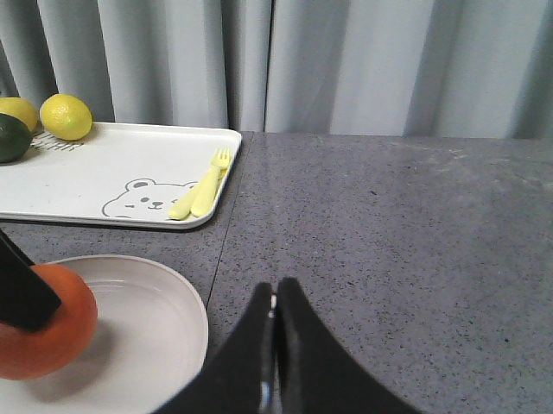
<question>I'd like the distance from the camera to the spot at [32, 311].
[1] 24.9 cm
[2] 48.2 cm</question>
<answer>[1]</answer>
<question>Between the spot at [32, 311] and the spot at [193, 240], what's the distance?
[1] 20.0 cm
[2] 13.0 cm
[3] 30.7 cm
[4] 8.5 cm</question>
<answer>[1]</answer>
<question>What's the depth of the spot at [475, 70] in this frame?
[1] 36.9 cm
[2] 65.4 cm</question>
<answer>[2]</answer>
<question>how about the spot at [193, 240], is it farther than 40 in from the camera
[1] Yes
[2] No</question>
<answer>[2]</answer>
